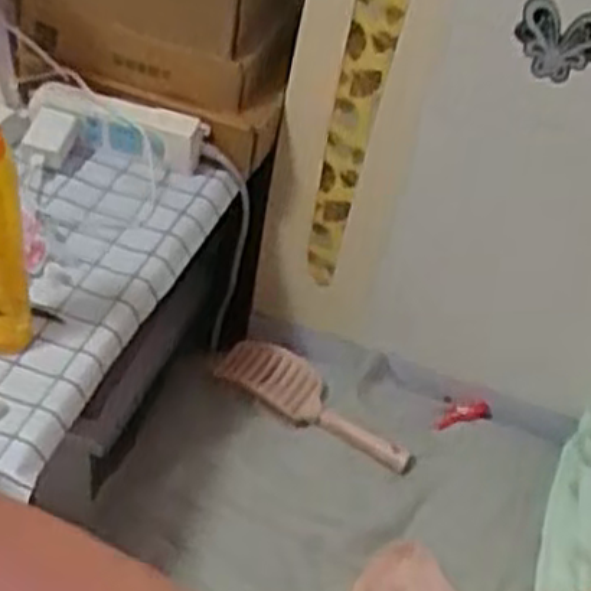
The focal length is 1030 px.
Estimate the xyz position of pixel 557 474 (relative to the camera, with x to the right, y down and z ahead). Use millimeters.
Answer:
(268, 183, 1038)

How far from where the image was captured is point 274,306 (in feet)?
3.895

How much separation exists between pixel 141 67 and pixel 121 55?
0.022 meters

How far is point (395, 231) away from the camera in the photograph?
3.669ft

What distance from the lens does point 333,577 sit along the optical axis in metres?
0.978

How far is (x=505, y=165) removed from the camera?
1032 mm

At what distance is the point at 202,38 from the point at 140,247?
0.653 ft

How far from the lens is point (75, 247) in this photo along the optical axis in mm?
918

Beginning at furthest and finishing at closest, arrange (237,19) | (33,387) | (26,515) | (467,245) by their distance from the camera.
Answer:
(467,245) → (237,19) → (33,387) → (26,515)

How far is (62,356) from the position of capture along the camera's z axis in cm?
82.9

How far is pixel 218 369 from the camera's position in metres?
1.105

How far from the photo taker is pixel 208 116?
39.16 inches

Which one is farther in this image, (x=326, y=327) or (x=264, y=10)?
(x=326, y=327)

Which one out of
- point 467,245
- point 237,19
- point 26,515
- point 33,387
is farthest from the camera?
point 467,245

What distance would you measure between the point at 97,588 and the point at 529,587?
2.120ft

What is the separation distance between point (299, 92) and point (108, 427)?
0.403 m

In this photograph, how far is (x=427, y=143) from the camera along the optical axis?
1035mm

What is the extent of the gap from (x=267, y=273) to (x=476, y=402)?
27.5 cm

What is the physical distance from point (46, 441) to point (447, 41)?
1.648 ft

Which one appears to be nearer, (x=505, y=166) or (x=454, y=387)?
(x=505, y=166)

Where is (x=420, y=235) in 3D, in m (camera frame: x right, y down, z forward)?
(0.134, -0.063, 1.115)

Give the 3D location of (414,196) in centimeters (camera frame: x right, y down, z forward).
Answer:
(12.4, -10.1, 108.5)
